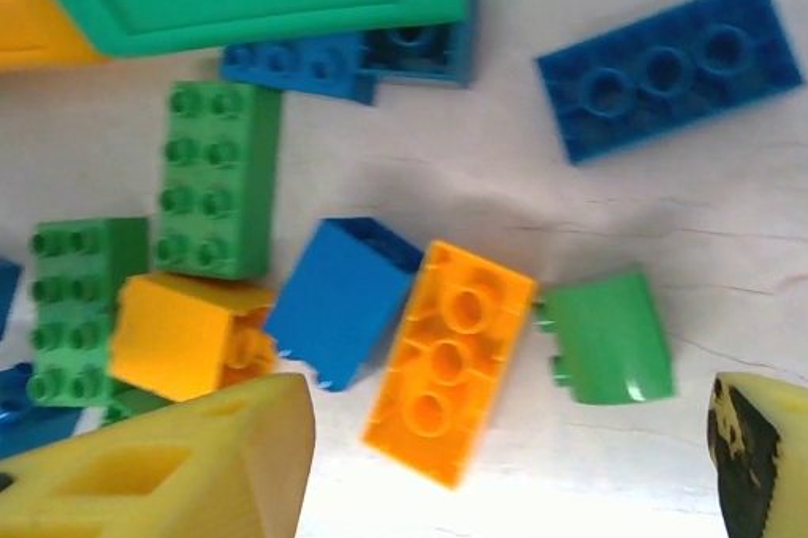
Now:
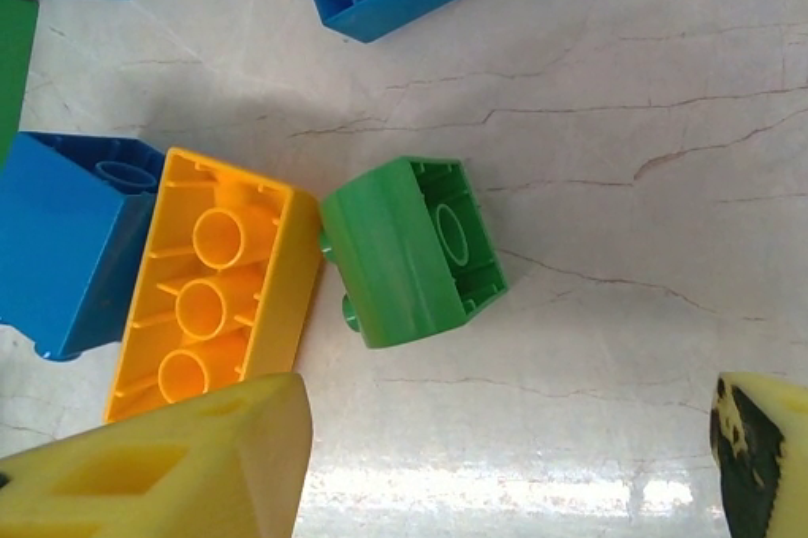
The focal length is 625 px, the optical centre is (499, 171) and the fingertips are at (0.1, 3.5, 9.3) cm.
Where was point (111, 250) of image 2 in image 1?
[390, 314]
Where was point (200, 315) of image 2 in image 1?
[445, 367]
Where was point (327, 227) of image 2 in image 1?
[550, 308]
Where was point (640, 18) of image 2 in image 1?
[790, 173]
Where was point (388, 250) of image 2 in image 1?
[619, 339]
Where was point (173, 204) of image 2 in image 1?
[430, 282]
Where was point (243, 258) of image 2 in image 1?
[483, 327]
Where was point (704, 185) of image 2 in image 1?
out of view
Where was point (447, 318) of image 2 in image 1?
[661, 391]
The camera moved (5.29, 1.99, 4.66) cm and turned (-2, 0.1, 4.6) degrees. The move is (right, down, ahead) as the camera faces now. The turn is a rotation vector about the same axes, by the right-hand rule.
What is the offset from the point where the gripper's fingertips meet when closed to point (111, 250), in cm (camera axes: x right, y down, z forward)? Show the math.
In image 1: (390, 314)
Lens distortion: small
Corrected for the turn = (390, 314) rotated by (2, -0.1, -4.6) degrees = (401, 300)
Disparity in x = 401 − 111 = 290 px
Pixels from centre = 401 − 499 = -98 px
Depth = (focal length × move right − pixels from centre × move ahead) ÷ disparity = (625 × 5.29 − (-98) × 4.66) ÷ 290 = (3306.25 − (-456.68)) ÷ 290 = 3762.93 ÷ 290 = 13.0 cm
Right of the camera = (x − centre x) × depth ÷ focal length = (111 − 499) × 13.0 ÷ 625 = -8.1 cm
Down from the camera = (y − centre y) × depth ÷ focal length = (250 − 171) × 13.0 ÷ 625 = 1.6 cm
Offset = (right, down, depth) − fingertips = (-8.1, 1.6, 13.0) − (0.1, 3.5, 9.3) = (-8.2, -1.9, 3.7) cm
Would closing now pinch that exact spot? no
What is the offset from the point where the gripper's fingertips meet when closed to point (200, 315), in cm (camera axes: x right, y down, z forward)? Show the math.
In image 1: (445, 367)
Lens distortion: small
Corrected for the turn = (445, 367) rotated by (2, -0.1, -4.6) degrees = (459, 347)
Disparity in x = 459 − 200 = 259 px
Pixels from centre = 459 − 499 = -40 px
Depth = (focal length × move right − pixels from centre × move ahead) ÷ disparity = (625 × 5.29 − (-40) × 4.66) ÷ 259 = (3306.25 − (-186.4)) ÷ 259 = 3492.65 ÷ 259 = 13.5 cm
Right of the camera = (x − centre x) × depth ÷ focal length = (200 − 499) × 13.5 ÷ 625 = -6.5 cm
Down from the camera = (y − centre y) × depth ÷ focal length = (315 − 171) × 13.5 ÷ 625 = 3.1 cm
Offset = (right, down, depth) − fingertips = (-6.5, 3.1, 13.5) − (0.1, 3.5, 9.3) = (-6.6, -0.4, 4.2) cm
Would closing now pinch that exact spot? no
